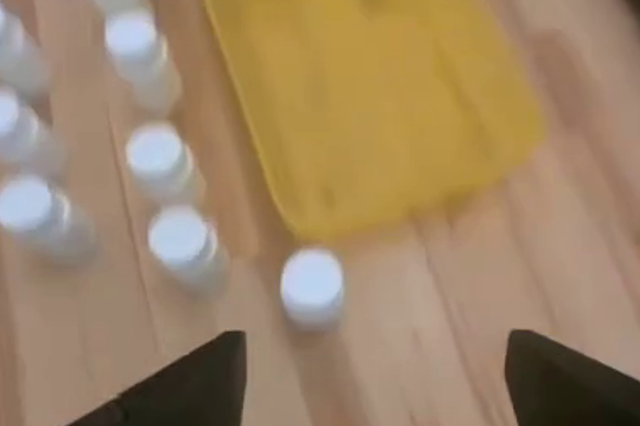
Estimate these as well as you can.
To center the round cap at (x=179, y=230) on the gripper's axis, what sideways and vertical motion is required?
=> left by 3.9 in; down by 1.8 in
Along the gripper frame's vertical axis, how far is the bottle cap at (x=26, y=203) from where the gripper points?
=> down by 1.2 in
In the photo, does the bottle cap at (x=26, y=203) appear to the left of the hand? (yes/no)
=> yes
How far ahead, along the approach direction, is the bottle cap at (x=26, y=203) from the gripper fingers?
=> 8.9 in
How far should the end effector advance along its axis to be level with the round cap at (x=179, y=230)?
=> 8.5 in
